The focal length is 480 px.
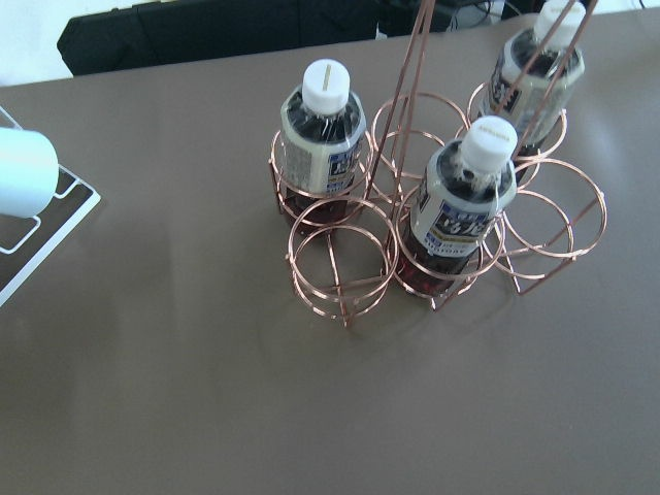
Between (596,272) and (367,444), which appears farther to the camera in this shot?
(596,272)

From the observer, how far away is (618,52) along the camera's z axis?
22.79 inches

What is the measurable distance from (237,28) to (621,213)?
0.52 meters

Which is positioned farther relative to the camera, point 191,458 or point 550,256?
point 550,256

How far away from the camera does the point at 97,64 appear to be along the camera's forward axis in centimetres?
62.4

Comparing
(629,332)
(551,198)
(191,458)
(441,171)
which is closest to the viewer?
(441,171)

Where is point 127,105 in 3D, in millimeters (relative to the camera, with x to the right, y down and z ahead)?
(-230, -164, 542)

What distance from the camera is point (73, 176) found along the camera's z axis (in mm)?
509

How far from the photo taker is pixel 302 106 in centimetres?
34.9

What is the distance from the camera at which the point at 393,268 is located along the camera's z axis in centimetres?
43.7

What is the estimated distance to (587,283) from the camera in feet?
1.60

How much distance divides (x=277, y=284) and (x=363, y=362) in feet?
0.37

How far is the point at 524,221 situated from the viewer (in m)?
0.51

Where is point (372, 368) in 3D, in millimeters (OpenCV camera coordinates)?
(40, 113, 458)

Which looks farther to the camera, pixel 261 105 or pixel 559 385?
pixel 261 105

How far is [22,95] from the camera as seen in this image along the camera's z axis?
1.786ft

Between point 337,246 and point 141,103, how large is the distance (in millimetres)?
279

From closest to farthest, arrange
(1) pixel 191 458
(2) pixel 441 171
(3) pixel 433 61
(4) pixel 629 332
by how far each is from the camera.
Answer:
1. (2) pixel 441 171
2. (1) pixel 191 458
3. (4) pixel 629 332
4. (3) pixel 433 61

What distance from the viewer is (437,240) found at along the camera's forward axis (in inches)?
14.24

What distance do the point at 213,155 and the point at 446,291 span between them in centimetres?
28.7

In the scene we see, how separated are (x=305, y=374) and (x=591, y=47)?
1.684ft

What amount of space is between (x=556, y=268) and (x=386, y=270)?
17.5cm

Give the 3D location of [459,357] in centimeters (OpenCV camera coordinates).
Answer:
(12.4, 10.3, 46.3)
